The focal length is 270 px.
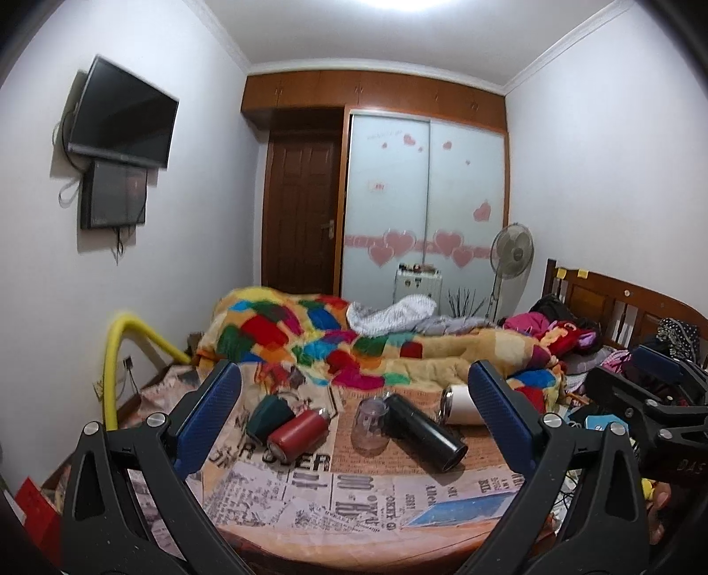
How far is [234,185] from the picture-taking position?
7.474 feet

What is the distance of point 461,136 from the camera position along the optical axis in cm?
209.8

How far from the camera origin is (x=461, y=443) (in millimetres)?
370

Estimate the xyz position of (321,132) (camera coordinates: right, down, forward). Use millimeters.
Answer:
(-372, -1722, 2708)

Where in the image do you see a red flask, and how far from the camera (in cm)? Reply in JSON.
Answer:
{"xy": [298, 433], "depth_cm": 41.1}

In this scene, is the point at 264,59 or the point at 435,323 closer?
the point at 435,323

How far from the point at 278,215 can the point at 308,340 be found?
7.238ft

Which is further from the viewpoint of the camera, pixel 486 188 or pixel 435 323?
pixel 486 188

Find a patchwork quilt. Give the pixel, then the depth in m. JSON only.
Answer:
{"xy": [354, 345], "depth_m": 1.016}

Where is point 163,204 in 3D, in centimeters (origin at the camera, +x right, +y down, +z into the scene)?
(-115.0, -48.5, 129.5)

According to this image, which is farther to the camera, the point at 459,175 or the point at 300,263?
the point at 300,263

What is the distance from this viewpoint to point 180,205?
1.472 metres

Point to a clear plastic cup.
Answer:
(371,419)

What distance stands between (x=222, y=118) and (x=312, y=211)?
142.1 cm

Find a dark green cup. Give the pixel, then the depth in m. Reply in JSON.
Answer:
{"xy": [267, 413], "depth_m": 0.436}

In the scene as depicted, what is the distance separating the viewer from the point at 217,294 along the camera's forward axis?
2161 millimetres

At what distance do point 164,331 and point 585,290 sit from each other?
2.536 metres

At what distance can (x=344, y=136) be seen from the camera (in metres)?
2.125

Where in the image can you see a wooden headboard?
[619, 305]

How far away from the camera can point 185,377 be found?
71.4 cm

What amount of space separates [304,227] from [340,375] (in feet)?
7.812

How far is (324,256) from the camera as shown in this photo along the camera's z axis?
298.4cm

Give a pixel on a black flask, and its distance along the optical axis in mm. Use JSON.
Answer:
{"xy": [425, 433], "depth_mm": 409}
